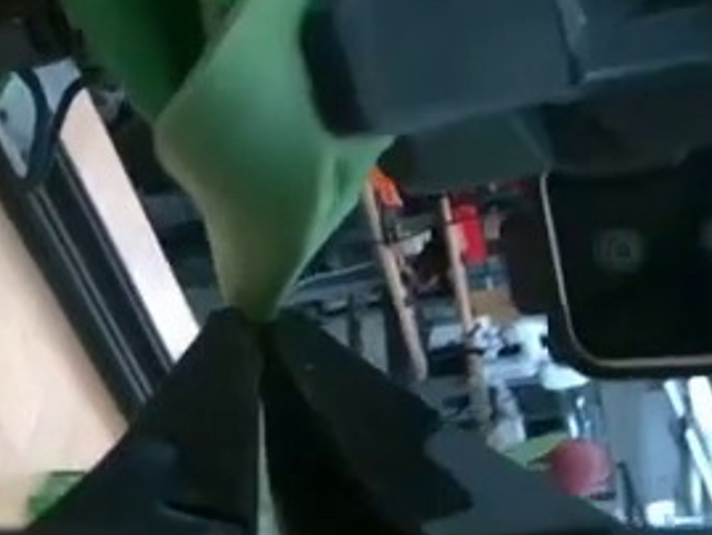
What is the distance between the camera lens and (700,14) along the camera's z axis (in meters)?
0.12

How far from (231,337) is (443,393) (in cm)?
390.2

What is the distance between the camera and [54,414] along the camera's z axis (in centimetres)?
52.8

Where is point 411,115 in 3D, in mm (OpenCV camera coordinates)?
(5, -15, 88)

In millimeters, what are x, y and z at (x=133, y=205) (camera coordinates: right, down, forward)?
(-187, -52, 700)

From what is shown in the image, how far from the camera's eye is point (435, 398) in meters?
3.94

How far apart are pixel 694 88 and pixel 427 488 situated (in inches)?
2.96

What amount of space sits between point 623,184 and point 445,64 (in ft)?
0.30

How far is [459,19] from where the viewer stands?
9.1 centimetres

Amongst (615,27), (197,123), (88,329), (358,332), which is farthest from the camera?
(358,332)

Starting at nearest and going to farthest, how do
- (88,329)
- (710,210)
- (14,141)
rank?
(710,210) → (14,141) → (88,329)

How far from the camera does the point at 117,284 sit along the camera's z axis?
2.009ft

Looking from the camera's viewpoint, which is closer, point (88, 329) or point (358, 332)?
point (88, 329)

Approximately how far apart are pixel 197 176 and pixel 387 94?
0.02 metres

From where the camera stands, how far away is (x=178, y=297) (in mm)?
780

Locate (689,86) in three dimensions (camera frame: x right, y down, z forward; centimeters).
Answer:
(4.1, -2.3, 11.8)

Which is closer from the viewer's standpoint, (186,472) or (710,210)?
(186,472)

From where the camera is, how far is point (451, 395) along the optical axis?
3.95 m

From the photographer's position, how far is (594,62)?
0.345 ft

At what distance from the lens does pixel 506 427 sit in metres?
4.08

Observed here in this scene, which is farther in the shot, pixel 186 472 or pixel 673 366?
pixel 673 366

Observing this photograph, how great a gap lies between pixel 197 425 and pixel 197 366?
0.55 inches
